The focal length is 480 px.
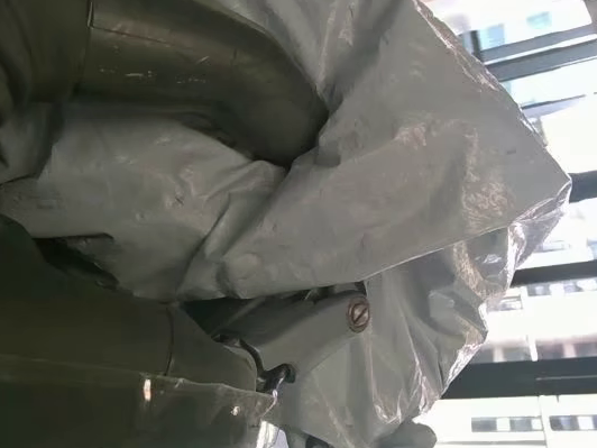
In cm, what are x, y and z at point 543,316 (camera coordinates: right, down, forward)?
(131.0, 49.2, 250.4)

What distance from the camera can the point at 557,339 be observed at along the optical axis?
2443 mm

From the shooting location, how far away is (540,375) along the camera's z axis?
2378mm

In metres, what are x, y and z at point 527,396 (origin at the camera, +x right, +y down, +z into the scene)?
(1.167, 0.879, 2.392)

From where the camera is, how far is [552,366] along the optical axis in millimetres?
2365

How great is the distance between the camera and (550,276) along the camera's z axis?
257.6 centimetres

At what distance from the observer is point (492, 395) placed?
245.3cm

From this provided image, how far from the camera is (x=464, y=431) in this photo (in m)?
2.461

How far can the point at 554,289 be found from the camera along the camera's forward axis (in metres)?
2.543

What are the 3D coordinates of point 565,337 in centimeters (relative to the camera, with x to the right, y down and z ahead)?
(138.9, 59.1, 243.5)

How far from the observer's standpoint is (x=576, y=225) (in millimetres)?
2639

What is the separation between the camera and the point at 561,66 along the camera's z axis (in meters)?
3.067
